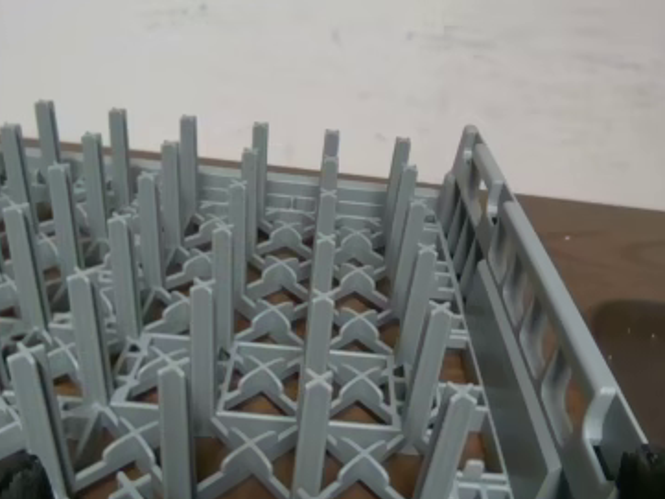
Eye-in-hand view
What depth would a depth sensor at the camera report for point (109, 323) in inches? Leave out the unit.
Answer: 13.3
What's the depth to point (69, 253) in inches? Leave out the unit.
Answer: 14.7
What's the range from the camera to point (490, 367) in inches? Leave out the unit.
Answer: 12.9
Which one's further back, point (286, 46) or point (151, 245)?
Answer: point (286, 46)
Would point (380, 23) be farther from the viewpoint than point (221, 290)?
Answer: yes
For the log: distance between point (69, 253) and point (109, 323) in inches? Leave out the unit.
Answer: 2.6
